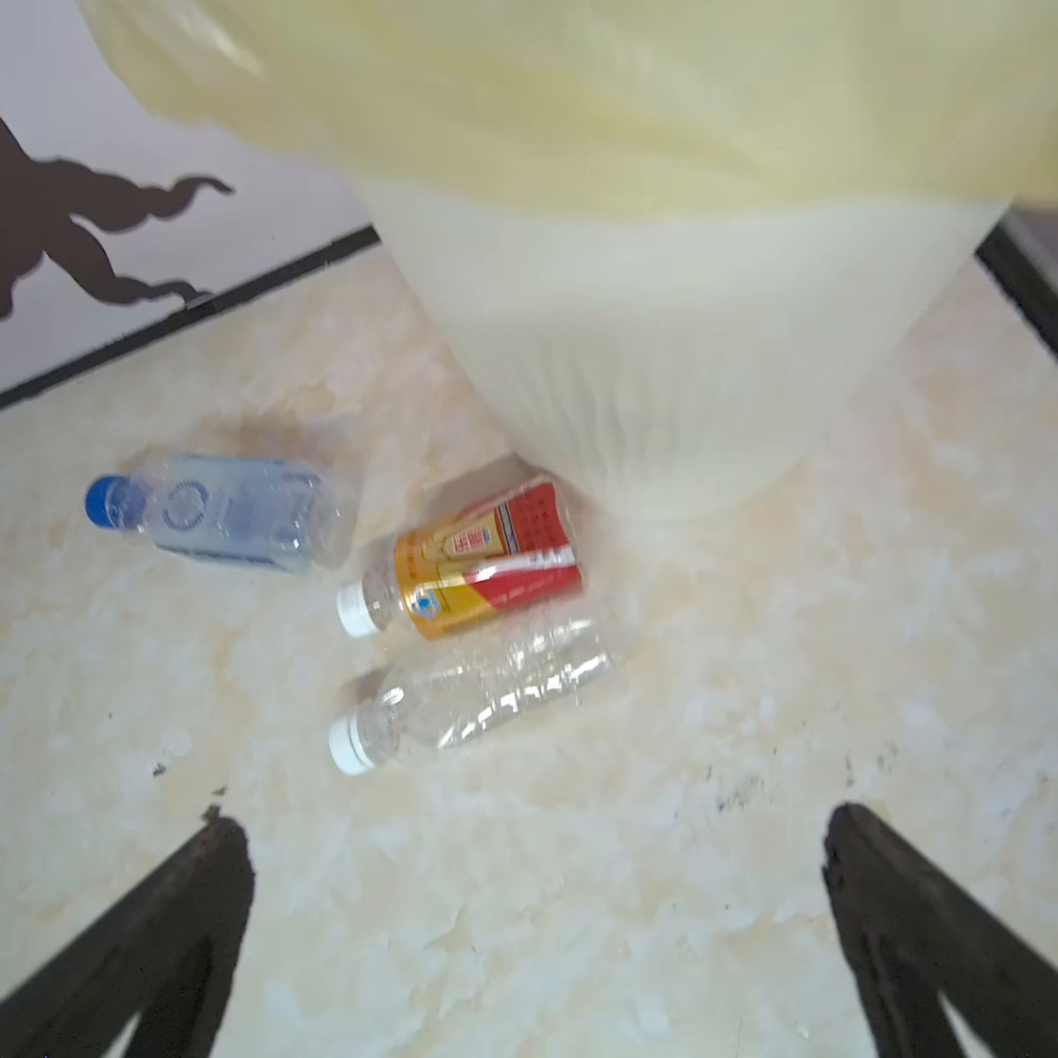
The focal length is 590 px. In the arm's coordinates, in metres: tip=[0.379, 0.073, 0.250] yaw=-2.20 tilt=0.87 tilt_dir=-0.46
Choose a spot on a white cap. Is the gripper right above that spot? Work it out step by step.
White cap: at (352, 745)
Where the gripper would land: (618, 784)
Gap right in the picture ~ -0.134 m
Gap up in the picture ~ 0.019 m
Picture right, in the arm's axes = (cos(yaw), sin(yaw)) = (cos(-2.20), sin(-2.20)) = (-0.589, -0.808)
Picture up, in the arm's axes = (-sin(yaw), cos(yaw)) = (0.808, -0.589)
Move = gap right * picture right + gap up * picture up = -0.134 * (-0.589, -0.808) + 0.019 * (0.808, -0.589) = (0.094, 0.097) m
New position = tip + move = (0.379, 0.073) + (0.094, 0.097) = (0.473, 0.170) m
Distance to move = sqrt(0.094**2 + 0.097**2) = 0.135 m
Lined up (within 0.02 m)? 0.135 >= 0.02, so no
